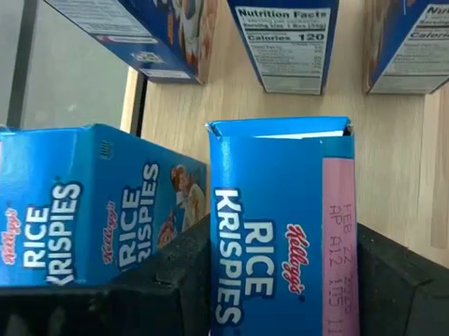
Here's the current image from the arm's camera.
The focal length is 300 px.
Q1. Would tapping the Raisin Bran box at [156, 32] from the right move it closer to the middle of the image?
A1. no

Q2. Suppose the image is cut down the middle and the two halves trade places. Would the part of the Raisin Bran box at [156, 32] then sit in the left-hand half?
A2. no

